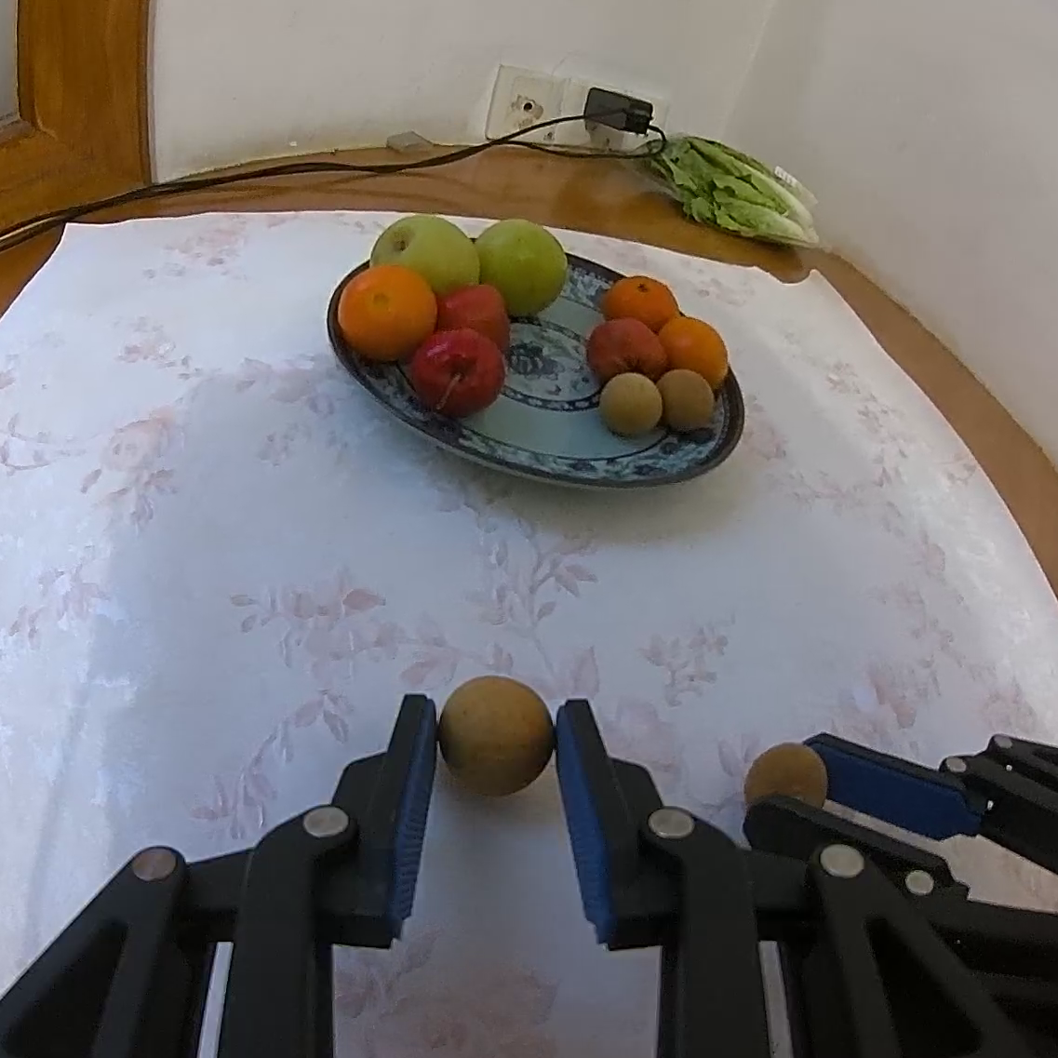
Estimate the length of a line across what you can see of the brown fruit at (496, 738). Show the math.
Actual span: about 2.6 cm
Edges: (481, 676), (510, 793)
Span in pixels = sqrt((510 - 481)^2 + (793 - 676)^2) = 121 px
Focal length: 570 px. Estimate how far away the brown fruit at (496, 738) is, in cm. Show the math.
Distance = focal length * actual span / span in pixels = 570 * 2.6 / 121 = 12.2 cm
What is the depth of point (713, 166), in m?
0.45
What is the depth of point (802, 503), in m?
0.22
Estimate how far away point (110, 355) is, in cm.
18.9
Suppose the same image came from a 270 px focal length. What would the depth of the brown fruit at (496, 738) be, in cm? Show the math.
Distance = focal length * actual span / span in pixels = 270 * 2.6 / 121 = 5.8 cm
